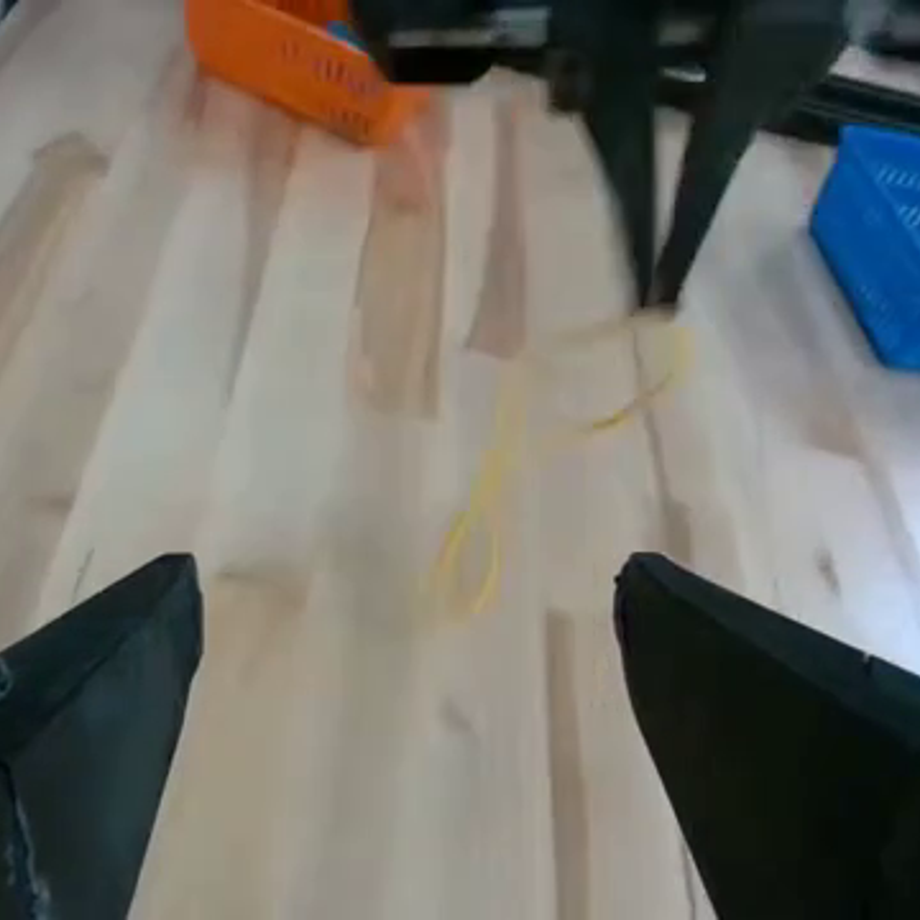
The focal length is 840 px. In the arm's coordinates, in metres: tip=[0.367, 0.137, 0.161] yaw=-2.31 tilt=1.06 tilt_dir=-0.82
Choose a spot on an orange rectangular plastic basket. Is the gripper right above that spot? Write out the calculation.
Orange rectangular plastic basket: pixel (264, 47)
Spot straight below the gripper: (292, 888)
Error right in the picture ≈ -0.039 m
Error up in the picture ≈ 0.406 m
Picture right, in the arm's axes = (cos(yaw), sin(yaw)) = (cos(-2.31), sin(-2.31)) = (-0.674, -0.739)
Picture up, in the arm's axes = (-sin(yaw), cos(yaw)) = (0.739, -0.674)
Move = error right × picture right + error up × picture up = -0.039 × (-0.674, -0.739) + 0.406 × (0.739, -0.674) = (0.326, -0.245) m
Target = tip + move = (0.367, 0.137) + (0.326, -0.245) = (0.693, -0.108) m
Length of the move = √(0.326² + (-0.245)²) = 0.408 m
Lined up (within 0.02 m)? 0.408 ≥ 0.02, so no
